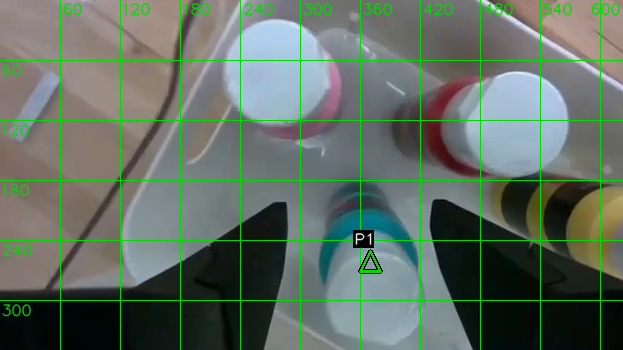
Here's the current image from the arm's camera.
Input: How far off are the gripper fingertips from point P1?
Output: 1.9 centimeters
